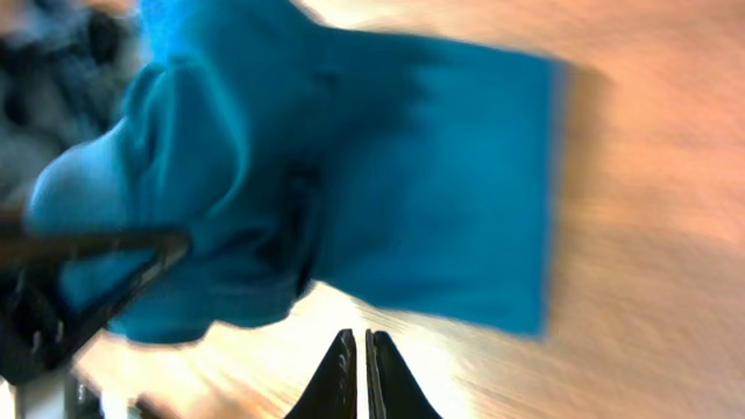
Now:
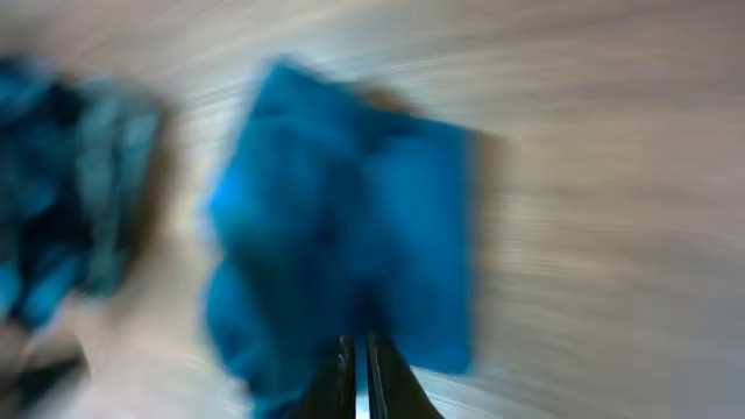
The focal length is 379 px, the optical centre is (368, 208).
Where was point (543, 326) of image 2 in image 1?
[637, 290]
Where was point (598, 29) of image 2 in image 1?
out of view
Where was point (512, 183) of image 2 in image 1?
[612, 125]
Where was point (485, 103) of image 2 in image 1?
[585, 29]
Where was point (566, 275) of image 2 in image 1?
[673, 234]
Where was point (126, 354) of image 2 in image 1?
hidden
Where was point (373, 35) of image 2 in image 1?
out of view
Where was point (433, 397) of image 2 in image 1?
[498, 359]
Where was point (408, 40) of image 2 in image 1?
out of view
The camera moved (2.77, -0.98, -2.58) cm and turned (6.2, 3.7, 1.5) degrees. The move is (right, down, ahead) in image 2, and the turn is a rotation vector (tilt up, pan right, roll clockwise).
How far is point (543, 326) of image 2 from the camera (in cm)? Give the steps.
Match in image 1: (637, 290)
Lens distortion: small
With the camera's turn undone = (637, 290) rotated by (-6.2, -3.7, -1.5) degrees = (611, 323)
Parallax in x = 611 − 543 = 68 px
Pixels from centre = 611 − 368 = 243 px
Depth = (focal length × move right − pixels from centre × move ahead) ÷ parallax = (379 × 2.77 − 243 × (-2.58)) ÷ 68 = (1049.83 − (-626.94)) ÷ 68 = 1676.77 ÷ 68 = 24.7 cm
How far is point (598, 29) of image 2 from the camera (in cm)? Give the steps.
Match in image 1: out of view, so can't triangulate
Depth by eye ≈ 22.6 cm
